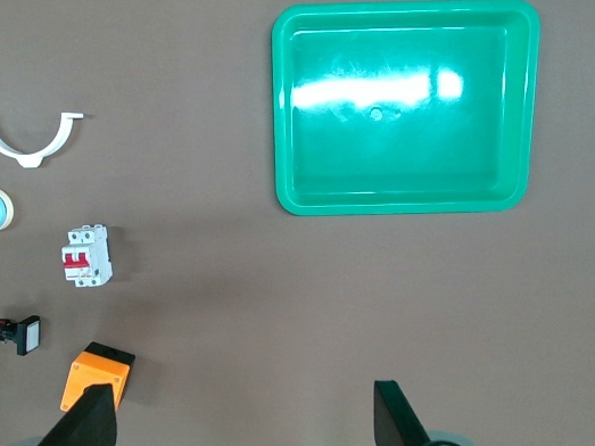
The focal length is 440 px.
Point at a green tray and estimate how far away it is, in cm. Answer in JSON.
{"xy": [403, 99], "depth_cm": 58.5}
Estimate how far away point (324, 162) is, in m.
0.603
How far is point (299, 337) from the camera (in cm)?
65.2
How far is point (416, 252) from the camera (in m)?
0.624
